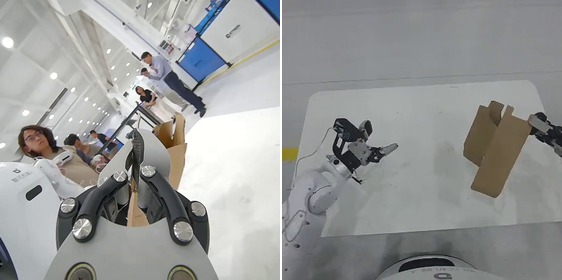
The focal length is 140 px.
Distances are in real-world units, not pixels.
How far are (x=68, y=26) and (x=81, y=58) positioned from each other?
133.3 centimetres

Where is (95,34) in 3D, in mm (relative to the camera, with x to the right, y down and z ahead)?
(-1294, -2985, 3745)

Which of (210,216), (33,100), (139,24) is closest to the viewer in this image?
(210,216)

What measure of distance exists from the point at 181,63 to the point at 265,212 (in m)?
4.74

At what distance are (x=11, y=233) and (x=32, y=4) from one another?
148.83 inches

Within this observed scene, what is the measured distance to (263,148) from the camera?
0.37m

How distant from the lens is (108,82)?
559.3cm

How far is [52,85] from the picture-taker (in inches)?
150.25

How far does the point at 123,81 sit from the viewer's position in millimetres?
5568

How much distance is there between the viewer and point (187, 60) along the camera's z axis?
3.88m

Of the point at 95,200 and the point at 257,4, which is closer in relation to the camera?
the point at 95,200

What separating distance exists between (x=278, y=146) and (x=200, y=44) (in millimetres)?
3881

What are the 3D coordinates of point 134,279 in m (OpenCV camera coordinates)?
(-0.002, 0.048, 0.045)

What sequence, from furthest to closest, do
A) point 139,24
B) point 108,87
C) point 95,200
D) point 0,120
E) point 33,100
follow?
point 108,87
point 33,100
point 0,120
point 139,24
point 95,200

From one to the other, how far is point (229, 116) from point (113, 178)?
696 mm

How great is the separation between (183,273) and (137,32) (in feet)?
11.65

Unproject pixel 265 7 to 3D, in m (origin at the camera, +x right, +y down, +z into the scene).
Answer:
(1.993, -2.095, 1.868)

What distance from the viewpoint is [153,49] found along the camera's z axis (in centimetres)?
285.1

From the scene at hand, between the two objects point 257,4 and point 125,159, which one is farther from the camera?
point 257,4

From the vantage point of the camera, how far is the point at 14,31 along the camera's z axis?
2.31 metres

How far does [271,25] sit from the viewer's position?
201.3 cm

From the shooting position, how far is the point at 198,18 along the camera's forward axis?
4.20 meters

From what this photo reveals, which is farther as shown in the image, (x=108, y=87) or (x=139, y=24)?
(x=108, y=87)
